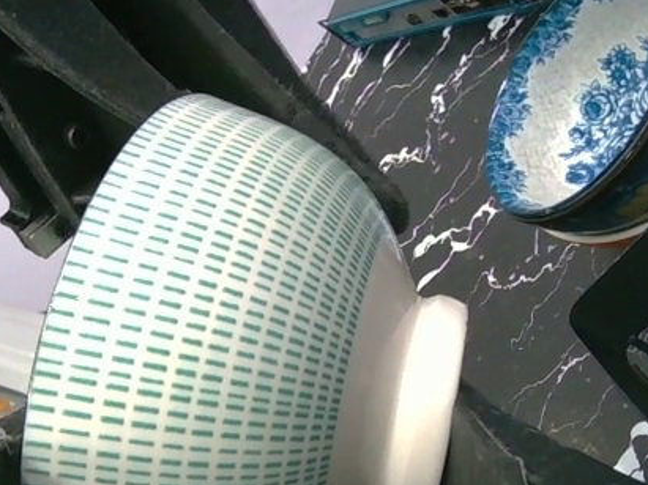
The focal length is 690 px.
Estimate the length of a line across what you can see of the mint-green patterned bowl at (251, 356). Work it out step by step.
Physical size ≈ 6.5 cm
Edge pixels: (40, 347), (447, 417)
Size in the image = √((447 - 40)² + (417 - 347)²) = 413 px
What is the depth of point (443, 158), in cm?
51.2
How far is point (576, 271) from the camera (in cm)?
38.5
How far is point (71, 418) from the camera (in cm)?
9.3
